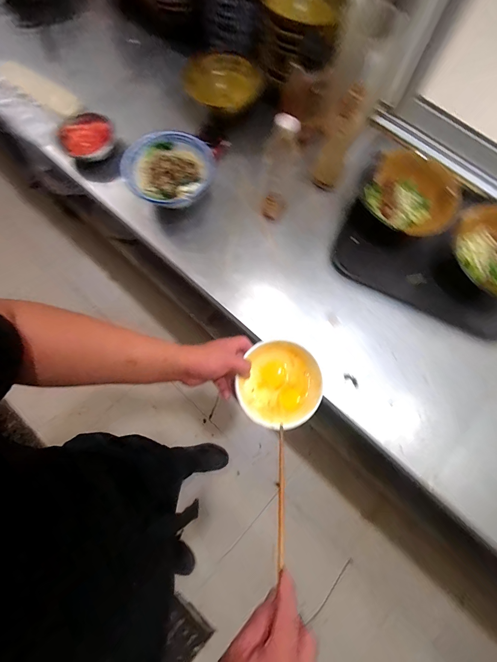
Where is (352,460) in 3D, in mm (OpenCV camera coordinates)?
(427, 536, 1250)

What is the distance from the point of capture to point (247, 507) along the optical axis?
1.259m

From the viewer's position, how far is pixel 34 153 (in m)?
0.789

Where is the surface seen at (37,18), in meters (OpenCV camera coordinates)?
(-0.562, -0.831, 0.806)

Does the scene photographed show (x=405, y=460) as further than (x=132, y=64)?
No

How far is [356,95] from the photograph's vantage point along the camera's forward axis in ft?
1.868

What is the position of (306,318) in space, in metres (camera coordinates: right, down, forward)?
(0.132, -0.029, 0.691)

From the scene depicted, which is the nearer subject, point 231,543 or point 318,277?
point 318,277

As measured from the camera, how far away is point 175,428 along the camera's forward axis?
132.1cm

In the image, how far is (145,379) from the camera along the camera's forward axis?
429 millimetres

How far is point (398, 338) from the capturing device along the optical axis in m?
0.665

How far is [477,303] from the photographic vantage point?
0.647 metres

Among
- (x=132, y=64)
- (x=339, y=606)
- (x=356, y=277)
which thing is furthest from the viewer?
(x=339, y=606)

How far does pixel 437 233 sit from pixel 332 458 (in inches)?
38.40

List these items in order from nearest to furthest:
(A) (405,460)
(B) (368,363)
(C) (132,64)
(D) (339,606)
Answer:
1. (A) (405,460)
2. (B) (368,363)
3. (C) (132,64)
4. (D) (339,606)

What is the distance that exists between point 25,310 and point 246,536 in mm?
1233

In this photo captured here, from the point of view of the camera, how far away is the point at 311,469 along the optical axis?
4.223 feet

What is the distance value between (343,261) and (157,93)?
731 millimetres

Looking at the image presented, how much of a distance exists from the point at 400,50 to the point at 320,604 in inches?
70.42

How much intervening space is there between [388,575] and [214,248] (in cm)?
141.8

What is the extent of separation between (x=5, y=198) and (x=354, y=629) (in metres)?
2.179

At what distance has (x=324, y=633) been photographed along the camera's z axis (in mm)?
1177
